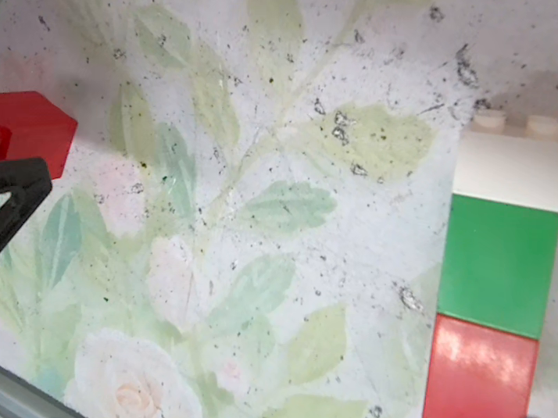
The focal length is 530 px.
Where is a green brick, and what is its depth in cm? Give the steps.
Pixel: (499, 238)
Opposite edges: (485, 326), (507, 204)
Apparent size = sqrt((507 - 485)^2 + (326 - 204)^2) = 124 px
True size: about 3.7 cm
Depth = focal length * true size / apparent size = 530 * 3.7 / 124 = 15.8 cm
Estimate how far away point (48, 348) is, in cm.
29.9
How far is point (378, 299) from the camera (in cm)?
21.4
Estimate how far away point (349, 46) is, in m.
0.205
